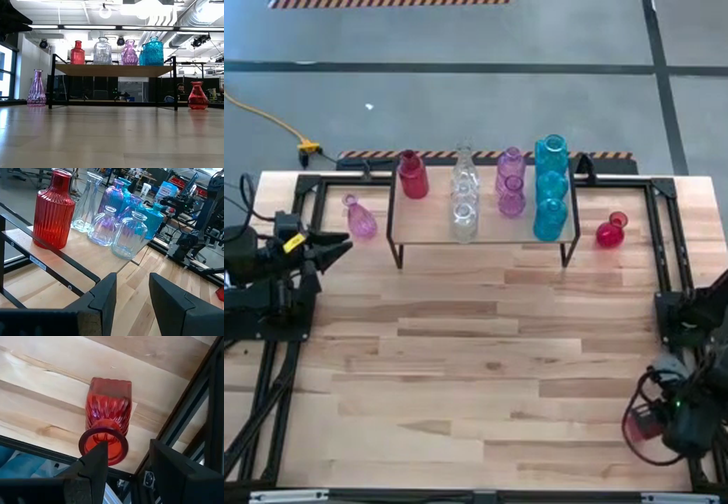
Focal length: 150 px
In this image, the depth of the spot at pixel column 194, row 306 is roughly 5.8 cm.
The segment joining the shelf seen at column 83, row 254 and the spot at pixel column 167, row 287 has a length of 23.0 cm.
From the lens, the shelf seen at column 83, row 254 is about 29.2 cm away.
